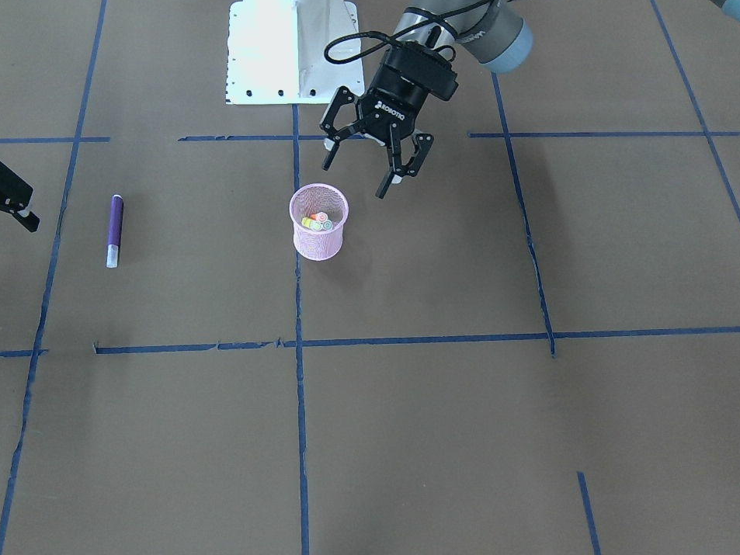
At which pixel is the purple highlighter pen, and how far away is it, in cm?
(116, 211), 90.9 cm
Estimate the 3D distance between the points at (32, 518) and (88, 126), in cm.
65.4
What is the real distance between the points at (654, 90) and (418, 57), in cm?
74.3
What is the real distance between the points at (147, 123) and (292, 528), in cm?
74.0
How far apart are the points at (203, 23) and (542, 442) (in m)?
1.008
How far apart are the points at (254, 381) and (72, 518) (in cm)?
29.8
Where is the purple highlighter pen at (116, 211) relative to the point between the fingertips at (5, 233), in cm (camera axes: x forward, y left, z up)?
20.7, -6.1, 5.5
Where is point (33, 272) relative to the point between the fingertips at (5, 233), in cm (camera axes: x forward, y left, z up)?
16.2, 5.6, -5.0
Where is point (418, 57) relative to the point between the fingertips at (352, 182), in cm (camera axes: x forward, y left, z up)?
-12.0, -7.0, 11.9
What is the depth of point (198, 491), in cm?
74.4
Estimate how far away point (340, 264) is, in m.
0.893
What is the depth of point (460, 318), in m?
0.864
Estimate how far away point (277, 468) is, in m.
0.757
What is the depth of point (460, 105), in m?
1.045
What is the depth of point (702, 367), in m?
0.847
